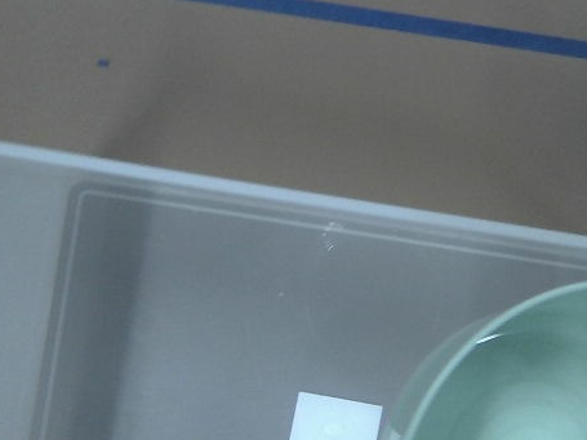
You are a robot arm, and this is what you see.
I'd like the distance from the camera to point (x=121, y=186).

31.3 cm

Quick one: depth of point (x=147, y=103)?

31.2 cm

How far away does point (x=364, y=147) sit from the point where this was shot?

31.7 cm

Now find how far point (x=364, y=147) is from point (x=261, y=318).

10.5 cm

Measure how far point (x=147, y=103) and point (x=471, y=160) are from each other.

17.4 cm

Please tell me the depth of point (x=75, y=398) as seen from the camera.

31.7 cm

